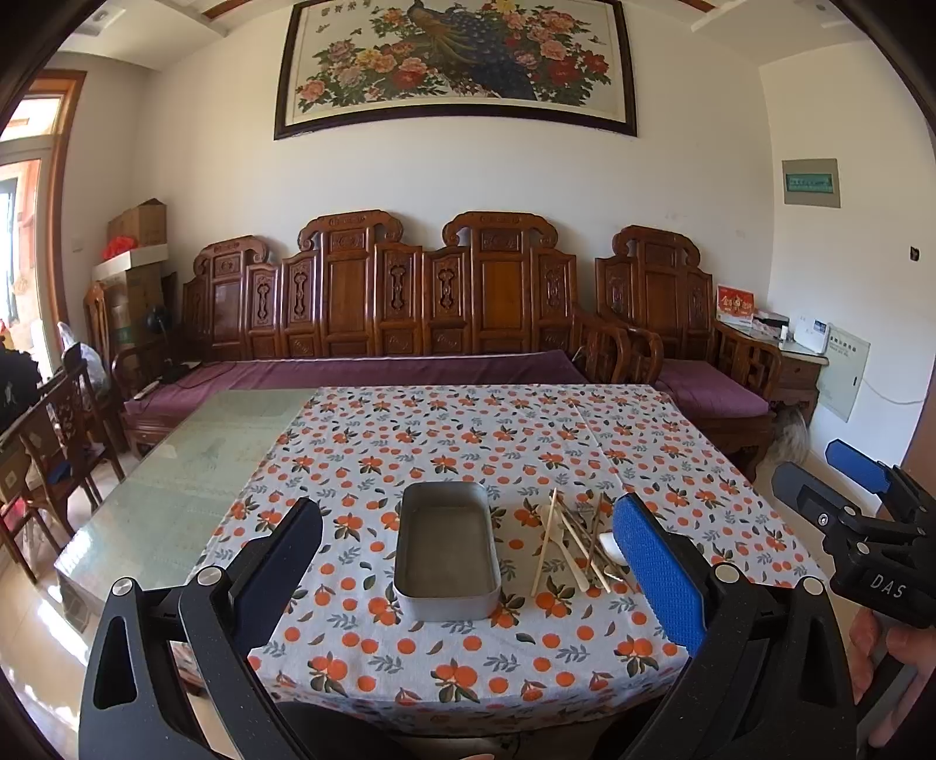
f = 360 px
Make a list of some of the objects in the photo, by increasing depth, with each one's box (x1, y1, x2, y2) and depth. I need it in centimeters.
- floral tablecloth: [196, 385, 821, 735], 32.9 cm
- gray metal box: [394, 482, 501, 621], 44.4 cm
- purple seat cushion: [125, 350, 586, 424], 111.6 cm
- purple seat cushion: [655, 359, 769, 420], 119.7 cm
- carved wooden sofa: [596, 226, 779, 481], 154.3 cm
- carved wooden sofa: [112, 210, 654, 451], 156.7 cm

